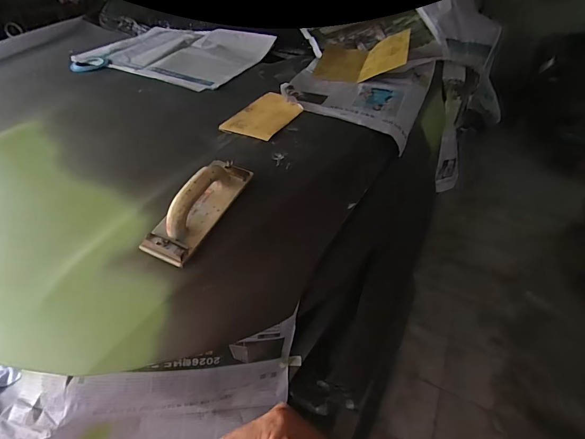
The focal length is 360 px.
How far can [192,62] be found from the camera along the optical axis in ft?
3.940

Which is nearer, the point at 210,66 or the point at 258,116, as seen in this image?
the point at 258,116

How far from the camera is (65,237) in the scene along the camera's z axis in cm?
62.6

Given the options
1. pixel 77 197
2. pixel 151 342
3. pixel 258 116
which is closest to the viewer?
pixel 151 342

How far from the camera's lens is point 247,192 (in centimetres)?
66.2

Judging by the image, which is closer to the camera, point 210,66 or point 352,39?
point 210,66

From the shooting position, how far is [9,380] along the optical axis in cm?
69.5

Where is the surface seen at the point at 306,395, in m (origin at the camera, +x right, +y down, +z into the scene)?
(0.030, 0.376, 0.768)

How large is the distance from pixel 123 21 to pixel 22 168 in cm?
131.2

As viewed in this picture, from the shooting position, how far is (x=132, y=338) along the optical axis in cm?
54.4

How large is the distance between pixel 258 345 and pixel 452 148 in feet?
3.780

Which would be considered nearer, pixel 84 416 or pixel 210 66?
pixel 84 416

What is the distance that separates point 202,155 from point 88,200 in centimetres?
23.7

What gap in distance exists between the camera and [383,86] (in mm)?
1059

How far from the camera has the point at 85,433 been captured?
0.617 metres

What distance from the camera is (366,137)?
839mm

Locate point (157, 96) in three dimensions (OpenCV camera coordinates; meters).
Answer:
(-0.379, -0.345, 1.004)

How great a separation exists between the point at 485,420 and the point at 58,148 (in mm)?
1923

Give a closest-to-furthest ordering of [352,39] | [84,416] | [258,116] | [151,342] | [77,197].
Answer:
[151,342] → [84,416] → [77,197] → [258,116] → [352,39]

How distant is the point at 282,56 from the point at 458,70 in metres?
0.669

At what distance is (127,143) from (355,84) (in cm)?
67.0

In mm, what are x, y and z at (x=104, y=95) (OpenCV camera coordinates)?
(-530, -348, 1009)

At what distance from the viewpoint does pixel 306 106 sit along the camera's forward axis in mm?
931
